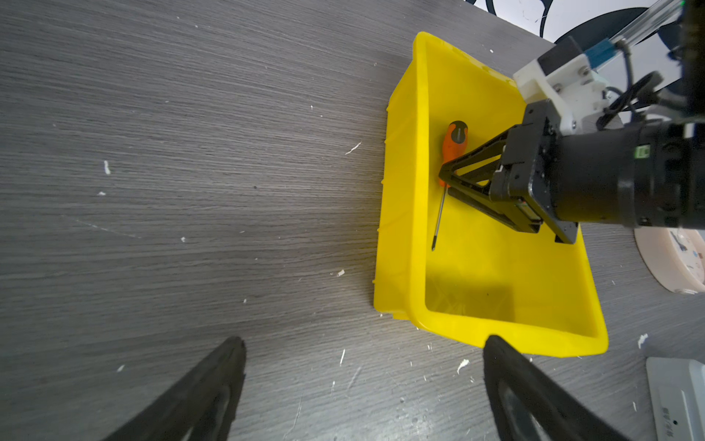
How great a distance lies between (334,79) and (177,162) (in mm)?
173

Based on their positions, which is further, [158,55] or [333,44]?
[333,44]

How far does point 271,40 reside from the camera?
0.830ft

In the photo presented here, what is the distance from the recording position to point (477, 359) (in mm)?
226

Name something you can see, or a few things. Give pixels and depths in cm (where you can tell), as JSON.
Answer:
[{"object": "grey wood-grain table", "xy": [190, 152], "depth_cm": 18.9}, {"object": "slim orange-handled screwdriver", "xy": [453, 146], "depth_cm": 26.1}, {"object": "shallow bright yellow plastic bin", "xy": [401, 210]}]

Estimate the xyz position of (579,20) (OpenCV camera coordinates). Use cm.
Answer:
(49.6, -40.1, 53.9)

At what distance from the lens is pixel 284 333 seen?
0.175 m

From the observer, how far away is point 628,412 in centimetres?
27.6

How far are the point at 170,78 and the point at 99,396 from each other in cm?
20.8

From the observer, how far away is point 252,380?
0.160m

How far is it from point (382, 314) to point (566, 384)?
22.2cm

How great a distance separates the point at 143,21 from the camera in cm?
20.8

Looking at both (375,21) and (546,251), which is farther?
(375,21)

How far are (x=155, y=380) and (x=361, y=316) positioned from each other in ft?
0.442

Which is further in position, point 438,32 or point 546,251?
point 438,32

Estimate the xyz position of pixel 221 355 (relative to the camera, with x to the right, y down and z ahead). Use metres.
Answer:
(-0.044, 0.043, 0.081)

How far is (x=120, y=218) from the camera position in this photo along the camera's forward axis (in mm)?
160

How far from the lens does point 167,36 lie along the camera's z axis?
21.1 centimetres
